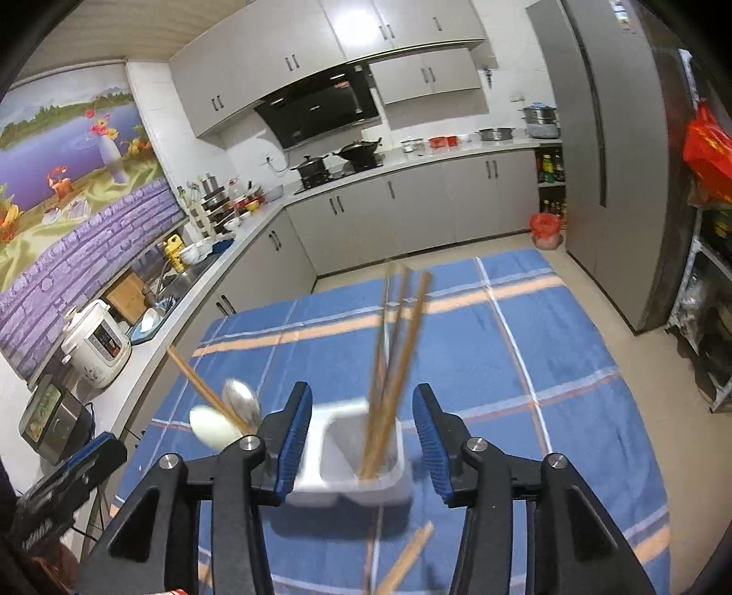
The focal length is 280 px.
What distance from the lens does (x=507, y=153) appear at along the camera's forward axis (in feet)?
5.144

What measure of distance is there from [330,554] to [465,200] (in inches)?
83.91

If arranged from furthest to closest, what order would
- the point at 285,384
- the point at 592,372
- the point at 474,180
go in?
1. the point at 474,180
2. the point at 285,384
3. the point at 592,372

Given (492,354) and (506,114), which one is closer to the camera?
(492,354)

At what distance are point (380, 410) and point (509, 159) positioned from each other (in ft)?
6.947

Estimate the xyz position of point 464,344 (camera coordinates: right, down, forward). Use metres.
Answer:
(0.144, 0.039, 0.376)

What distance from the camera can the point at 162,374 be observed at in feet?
2.570

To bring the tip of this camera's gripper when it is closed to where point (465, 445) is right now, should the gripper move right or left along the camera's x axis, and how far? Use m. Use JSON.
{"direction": "right", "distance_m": 0.031}

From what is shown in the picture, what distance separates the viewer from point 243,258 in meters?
1.401

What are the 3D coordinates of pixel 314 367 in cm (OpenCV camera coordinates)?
(-7.6, 8.1, 44.1)

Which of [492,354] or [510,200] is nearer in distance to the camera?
[492,354]

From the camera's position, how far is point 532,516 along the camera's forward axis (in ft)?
0.185

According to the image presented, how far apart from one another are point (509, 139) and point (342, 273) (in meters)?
1.825

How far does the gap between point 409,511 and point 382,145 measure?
2514 mm

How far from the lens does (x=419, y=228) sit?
6.684 ft

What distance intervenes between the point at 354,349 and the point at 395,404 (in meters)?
0.228

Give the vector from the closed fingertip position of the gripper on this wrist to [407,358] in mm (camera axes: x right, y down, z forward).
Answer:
(34, -5, 79)

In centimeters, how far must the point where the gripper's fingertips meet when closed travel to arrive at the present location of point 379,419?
11.2

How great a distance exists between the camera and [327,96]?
5.496 ft

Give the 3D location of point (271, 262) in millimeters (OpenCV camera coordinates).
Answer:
(-567, -340, 1692)

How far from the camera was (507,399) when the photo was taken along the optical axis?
0.289m

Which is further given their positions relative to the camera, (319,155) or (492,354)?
(319,155)

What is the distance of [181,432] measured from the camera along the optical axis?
40.3cm

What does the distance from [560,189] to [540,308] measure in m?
2.147

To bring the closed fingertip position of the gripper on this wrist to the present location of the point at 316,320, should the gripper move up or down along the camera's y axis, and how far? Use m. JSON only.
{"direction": "up", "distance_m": 0.030}

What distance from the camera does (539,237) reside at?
1.693 m

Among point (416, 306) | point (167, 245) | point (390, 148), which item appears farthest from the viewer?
point (390, 148)
